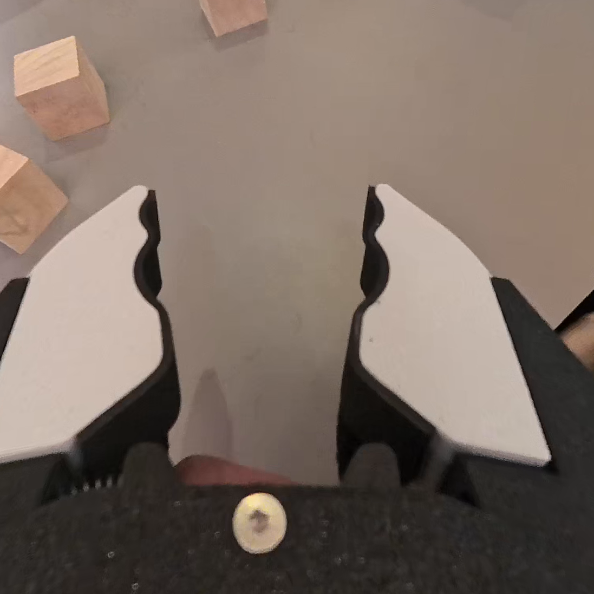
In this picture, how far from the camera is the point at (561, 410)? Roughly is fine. Measured from the camera, the point at (561, 410) is 3 inches away.
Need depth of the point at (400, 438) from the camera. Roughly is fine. In this image, the depth of the point at (400, 438) is roughly 3 inches.
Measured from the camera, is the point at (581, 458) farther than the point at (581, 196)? no
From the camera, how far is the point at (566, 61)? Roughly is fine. The camera's distance to the point at (566, 61) comes out to 9 inches.
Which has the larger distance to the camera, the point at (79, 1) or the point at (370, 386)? Of the point at (79, 1) and the point at (370, 386), the one sitting further away is the point at (79, 1).
